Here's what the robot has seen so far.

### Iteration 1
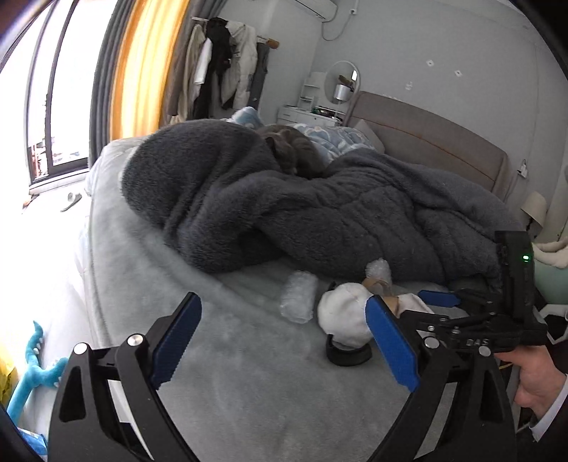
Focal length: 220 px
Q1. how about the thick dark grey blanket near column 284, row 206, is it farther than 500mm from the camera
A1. no


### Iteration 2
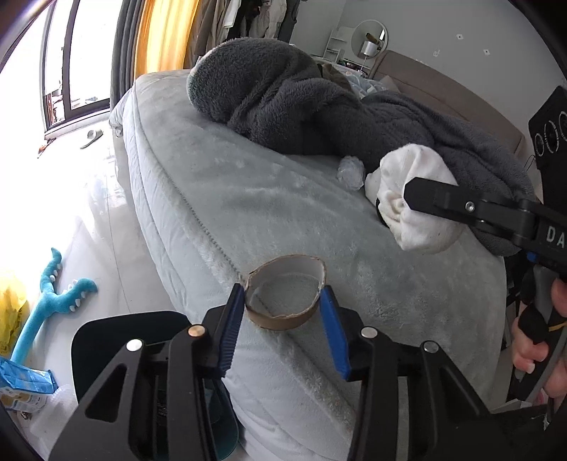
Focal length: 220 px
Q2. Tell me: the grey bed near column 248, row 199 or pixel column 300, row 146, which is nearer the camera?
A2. The grey bed near column 248, row 199 is closer to the camera.

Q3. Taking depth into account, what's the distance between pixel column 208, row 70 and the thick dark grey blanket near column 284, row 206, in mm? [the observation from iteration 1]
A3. It's about 1590mm.

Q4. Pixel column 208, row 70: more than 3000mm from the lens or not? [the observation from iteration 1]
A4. no

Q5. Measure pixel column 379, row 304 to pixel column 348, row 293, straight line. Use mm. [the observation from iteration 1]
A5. Straight line: 122mm.

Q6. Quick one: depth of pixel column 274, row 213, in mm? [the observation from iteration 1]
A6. Its depth is about 236mm.

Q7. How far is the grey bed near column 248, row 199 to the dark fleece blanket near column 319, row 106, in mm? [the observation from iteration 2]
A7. roughly 167mm

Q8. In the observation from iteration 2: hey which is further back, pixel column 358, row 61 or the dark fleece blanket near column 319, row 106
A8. Pixel column 358, row 61 is the more distant one.

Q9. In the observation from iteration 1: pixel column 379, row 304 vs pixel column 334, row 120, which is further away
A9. Pixel column 334, row 120.

